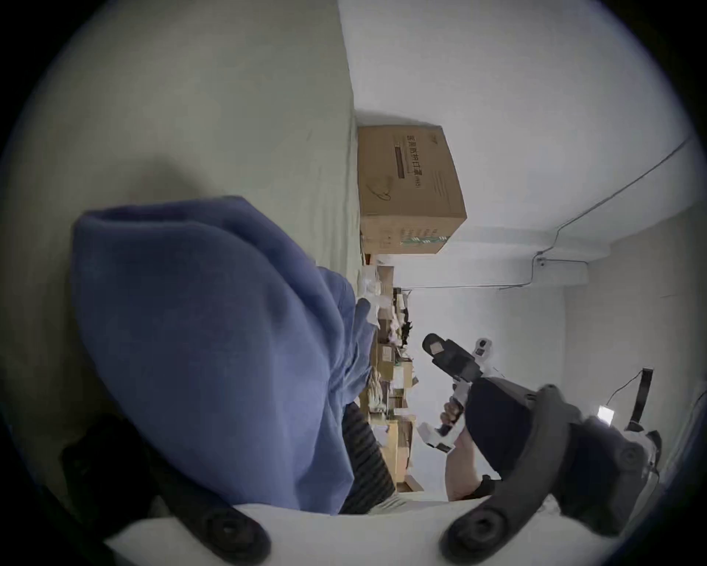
The distance from the camera to point (479, 329) is 3.1 m.
In this photo, of point (415, 463) and point (468, 244), the more distant one is point (415, 463).
The camera depth at point (473, 156) is 1.1 m.
